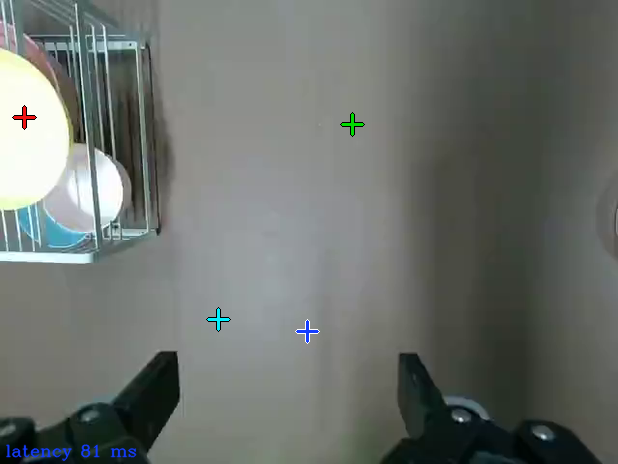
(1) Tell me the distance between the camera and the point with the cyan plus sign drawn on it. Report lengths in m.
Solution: 0.653
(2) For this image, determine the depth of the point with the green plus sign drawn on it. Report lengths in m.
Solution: 0.579
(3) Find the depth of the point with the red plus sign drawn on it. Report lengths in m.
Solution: 0.423
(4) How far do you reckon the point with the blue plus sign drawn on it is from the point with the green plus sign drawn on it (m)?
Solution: 0.349
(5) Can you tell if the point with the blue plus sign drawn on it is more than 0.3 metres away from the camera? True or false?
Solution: true
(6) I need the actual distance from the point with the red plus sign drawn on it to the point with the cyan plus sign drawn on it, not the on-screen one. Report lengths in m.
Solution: 0.398
